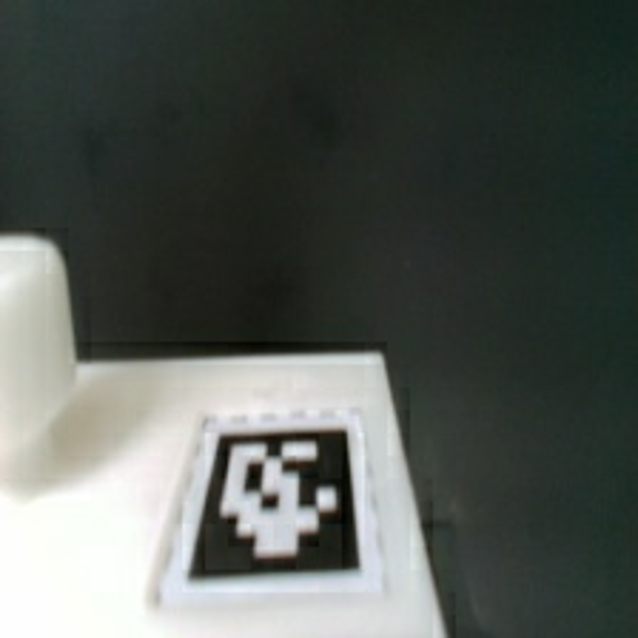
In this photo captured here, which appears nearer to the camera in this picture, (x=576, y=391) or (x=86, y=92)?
(x=86, y=92)

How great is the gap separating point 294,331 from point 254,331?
1.2 centimetres

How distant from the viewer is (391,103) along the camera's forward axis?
130mm

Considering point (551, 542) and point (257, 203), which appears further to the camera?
point (551, 542)

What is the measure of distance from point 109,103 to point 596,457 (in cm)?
16.6

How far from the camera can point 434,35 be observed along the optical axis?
12.8 centimetres

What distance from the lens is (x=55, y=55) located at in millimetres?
124

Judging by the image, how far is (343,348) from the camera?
0.14 metres

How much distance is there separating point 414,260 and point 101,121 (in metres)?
0.09

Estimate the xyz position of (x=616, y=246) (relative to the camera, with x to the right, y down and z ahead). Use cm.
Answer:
(9.2, -1.2, 14.1)

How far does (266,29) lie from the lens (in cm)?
12.5

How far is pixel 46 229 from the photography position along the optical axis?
13.1 cm

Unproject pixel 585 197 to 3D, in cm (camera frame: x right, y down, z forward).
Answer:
(8.0, -2.0, 13.8)

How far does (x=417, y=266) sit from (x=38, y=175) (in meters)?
0.11

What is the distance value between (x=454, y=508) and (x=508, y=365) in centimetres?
3.2

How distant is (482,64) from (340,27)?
1.63 inches

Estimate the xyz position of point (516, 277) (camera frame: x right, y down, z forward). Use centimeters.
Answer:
(6.0, -0.6, 14.1)

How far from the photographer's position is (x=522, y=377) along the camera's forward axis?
0.480ft

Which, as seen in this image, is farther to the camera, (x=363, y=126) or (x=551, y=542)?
(x=551, y=542)

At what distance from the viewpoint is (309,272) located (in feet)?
0.45

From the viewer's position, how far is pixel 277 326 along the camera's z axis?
0.14 m
